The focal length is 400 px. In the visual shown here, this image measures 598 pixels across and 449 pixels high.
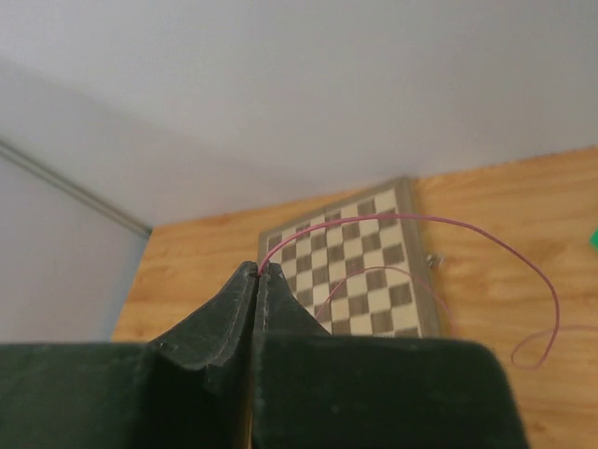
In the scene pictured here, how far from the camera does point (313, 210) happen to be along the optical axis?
29.12 inches

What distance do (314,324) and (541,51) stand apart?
46.5cm

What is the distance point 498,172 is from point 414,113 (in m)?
0.152

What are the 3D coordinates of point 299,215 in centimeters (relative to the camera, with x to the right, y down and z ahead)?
(0.0, -1.6, 75.1)

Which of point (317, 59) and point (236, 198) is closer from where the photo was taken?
point (317, 59)

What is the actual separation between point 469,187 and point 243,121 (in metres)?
0.344

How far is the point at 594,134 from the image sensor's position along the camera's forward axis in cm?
50.8

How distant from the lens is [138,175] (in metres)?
0.813

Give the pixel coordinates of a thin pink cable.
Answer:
[478, 229]

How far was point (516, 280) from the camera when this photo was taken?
1.623ft

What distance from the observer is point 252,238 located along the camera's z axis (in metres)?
0.795

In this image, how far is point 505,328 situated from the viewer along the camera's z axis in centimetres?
47.5

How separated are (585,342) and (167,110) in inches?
24.12

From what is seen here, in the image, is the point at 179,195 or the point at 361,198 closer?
the point at 361,198

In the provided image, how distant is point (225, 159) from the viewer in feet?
2.308

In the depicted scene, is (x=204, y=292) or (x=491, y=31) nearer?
(x=491, y=31)

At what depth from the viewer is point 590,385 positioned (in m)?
0.411

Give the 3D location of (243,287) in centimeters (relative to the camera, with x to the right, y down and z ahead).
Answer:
(-1.6, 1.8, 11.2)
